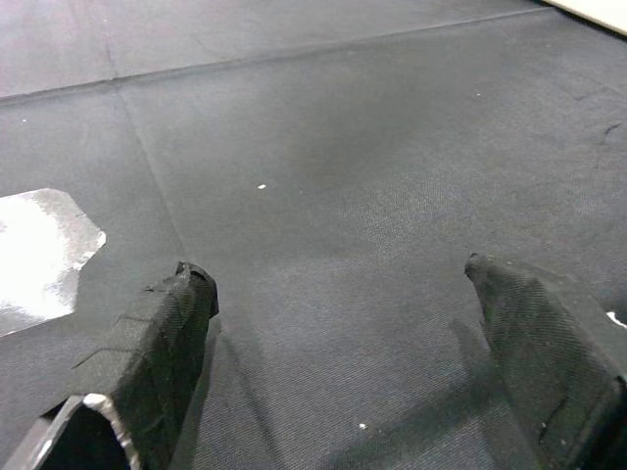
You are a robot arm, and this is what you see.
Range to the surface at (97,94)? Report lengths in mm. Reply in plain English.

Judging by eye, the surface at (97,94) is 201mm from the camera.

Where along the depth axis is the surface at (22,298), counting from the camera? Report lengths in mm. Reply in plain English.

The camera sees the surface at (22,298) at a depth of 121mm.

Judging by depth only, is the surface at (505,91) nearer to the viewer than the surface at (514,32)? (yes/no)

yes

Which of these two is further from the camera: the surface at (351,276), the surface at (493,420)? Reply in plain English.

Of the surface at (351,276) and the surface at (493,420), the one sitting further away is the surface at (351,276).

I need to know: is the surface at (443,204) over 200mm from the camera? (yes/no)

no

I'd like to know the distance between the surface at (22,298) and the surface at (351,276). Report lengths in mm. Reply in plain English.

The vector from the surface at (22,298) to the surface at (351,276) has a length of 103mm.

